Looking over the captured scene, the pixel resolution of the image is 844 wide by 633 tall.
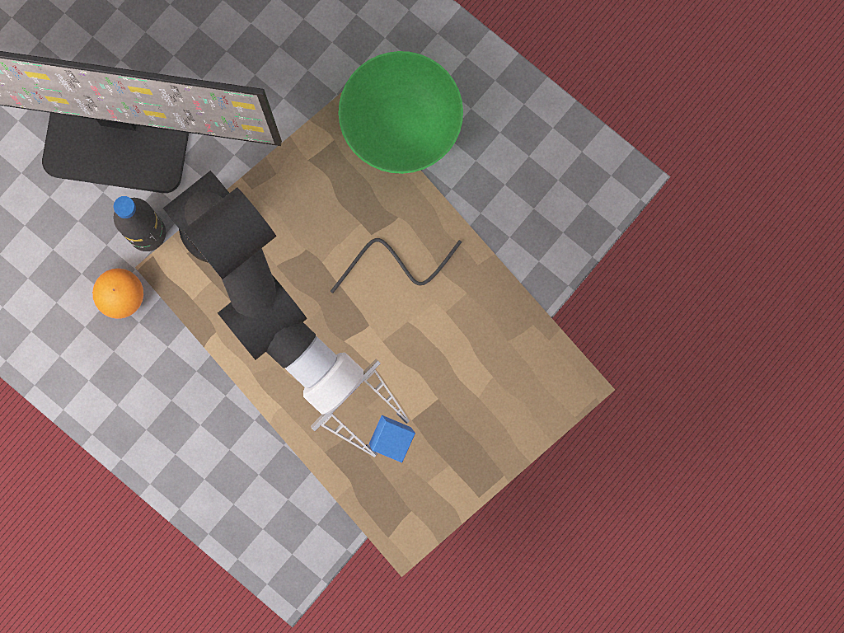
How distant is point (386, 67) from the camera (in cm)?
294.3

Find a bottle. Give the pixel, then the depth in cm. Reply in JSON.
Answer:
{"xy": [138, 223], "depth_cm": 278.3}

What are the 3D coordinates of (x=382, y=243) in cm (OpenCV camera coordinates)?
(-6.1, -11.4, 294.4)

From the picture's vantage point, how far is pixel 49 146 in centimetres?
295.9

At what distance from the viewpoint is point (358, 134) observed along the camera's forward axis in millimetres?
2947

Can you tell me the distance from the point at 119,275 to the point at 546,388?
2.223 ft

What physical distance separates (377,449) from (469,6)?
131.2 centimetres

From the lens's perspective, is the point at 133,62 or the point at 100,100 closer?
the point at 100,100

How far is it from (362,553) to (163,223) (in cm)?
85.1

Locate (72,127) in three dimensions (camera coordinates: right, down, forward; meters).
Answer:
(-0.549, -0.297, 2.962)

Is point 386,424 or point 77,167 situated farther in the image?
point 77,167

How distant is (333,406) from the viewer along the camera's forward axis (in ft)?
8.325

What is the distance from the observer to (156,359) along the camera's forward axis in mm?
2928

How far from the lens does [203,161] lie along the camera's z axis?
2966 mm

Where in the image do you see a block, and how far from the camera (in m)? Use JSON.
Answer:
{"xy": [391, 438], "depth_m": 2.569}

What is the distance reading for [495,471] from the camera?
290.7 centimetres

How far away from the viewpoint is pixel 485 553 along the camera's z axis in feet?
11.453

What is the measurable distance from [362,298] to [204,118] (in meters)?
0.395

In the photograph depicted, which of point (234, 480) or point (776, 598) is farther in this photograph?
point (776, 598)
